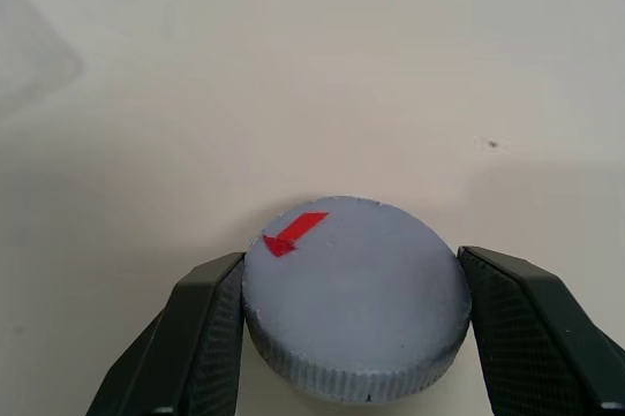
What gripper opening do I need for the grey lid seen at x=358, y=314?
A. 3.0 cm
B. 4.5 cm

B.

